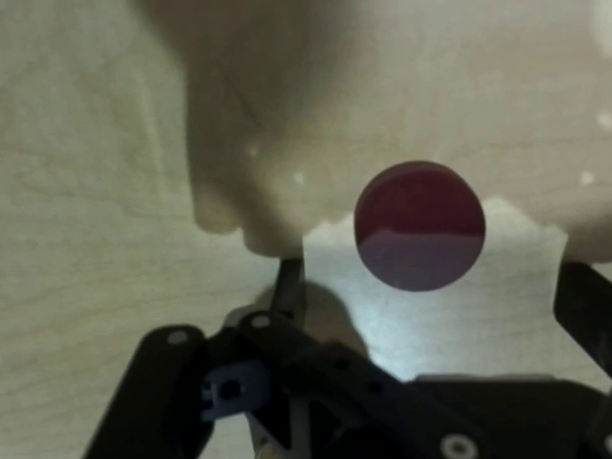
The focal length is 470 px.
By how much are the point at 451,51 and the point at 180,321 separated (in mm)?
125

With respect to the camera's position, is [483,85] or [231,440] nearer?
[483,85]

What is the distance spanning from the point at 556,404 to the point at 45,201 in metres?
0.156

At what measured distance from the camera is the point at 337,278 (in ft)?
0.518

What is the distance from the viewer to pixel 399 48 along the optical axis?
133 mm

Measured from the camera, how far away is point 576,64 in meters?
0.129

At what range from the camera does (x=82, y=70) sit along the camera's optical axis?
144mm

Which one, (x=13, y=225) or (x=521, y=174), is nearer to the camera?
(x=521, y=174)

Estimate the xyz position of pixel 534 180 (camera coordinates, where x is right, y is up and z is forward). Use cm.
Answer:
(7.2, 1.5, 14.1)

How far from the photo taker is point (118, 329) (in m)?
0.172

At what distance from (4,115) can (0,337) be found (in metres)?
0.080

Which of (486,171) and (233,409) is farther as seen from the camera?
(486,171)

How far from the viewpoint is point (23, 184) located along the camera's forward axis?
6.18 inches

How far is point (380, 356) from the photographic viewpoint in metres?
0.166

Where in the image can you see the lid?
(420,226)

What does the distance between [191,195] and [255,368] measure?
6.3cm

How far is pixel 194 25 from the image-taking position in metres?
0.137

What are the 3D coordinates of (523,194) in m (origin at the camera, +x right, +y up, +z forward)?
(0.069, 0.011, 0.143)
